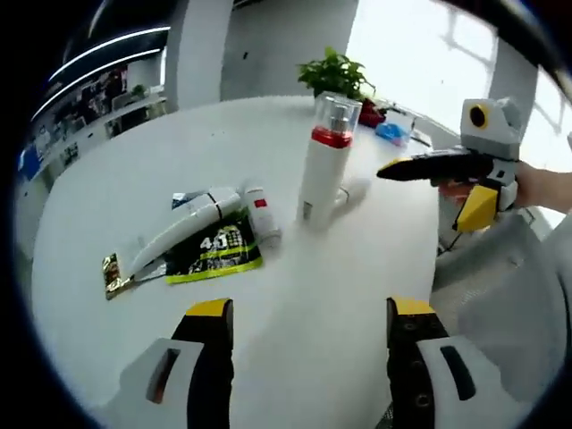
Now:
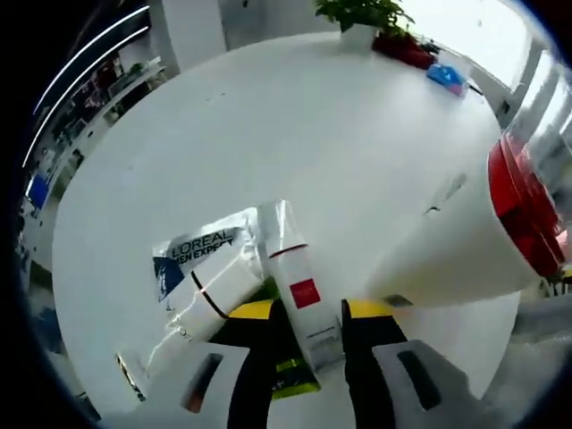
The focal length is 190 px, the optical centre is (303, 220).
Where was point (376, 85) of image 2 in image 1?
hidden
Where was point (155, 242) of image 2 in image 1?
[177, 194]
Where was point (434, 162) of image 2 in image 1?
[355, 177]
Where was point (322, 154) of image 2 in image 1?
[283, 168]
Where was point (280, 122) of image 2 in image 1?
[262, 152]
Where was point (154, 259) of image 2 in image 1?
[174, 201]
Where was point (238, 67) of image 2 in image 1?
[236, 115]
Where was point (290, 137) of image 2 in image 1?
[267, 159]
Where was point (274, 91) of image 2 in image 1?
[260, 136]
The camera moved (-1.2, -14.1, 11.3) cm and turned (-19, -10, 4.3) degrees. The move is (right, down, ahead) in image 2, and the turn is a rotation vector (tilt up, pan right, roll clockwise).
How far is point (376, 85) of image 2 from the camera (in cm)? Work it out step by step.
In image 1: hidden, so can't triangulate
Estimated depth ≈ 30.1 cm
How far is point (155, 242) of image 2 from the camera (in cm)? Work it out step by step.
In image 1: (177, 194)
Lens distortion: too large to triangulate
Estimated depth ≈ 15.5 cm
